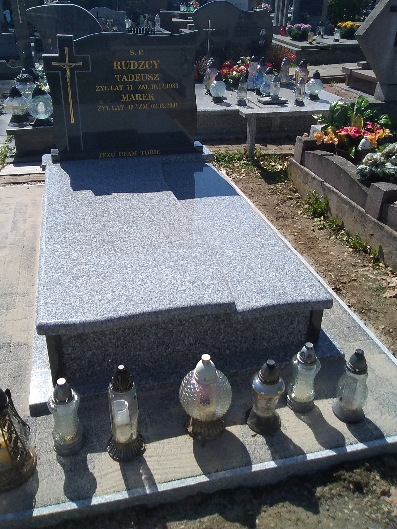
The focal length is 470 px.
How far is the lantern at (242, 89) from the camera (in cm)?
519.5
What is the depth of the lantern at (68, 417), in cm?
154.5
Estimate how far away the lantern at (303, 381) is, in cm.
184.5
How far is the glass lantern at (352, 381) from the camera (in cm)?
180.6
